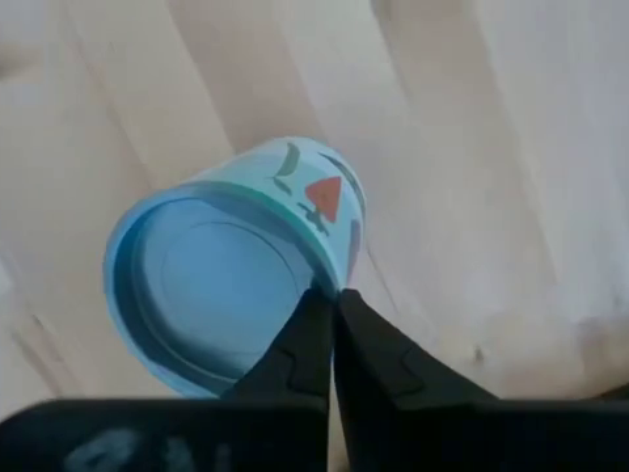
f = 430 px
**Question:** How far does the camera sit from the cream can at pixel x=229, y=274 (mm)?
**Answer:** 122

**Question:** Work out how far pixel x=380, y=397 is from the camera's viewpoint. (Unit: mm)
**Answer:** 69

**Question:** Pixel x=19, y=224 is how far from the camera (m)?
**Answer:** 0.214

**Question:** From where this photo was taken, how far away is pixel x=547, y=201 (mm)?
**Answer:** 235

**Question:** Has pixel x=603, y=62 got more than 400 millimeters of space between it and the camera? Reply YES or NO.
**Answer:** NO

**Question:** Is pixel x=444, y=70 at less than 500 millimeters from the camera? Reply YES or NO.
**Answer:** YES

